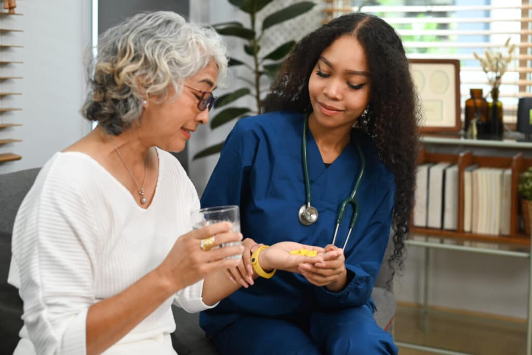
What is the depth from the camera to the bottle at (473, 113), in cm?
295.0
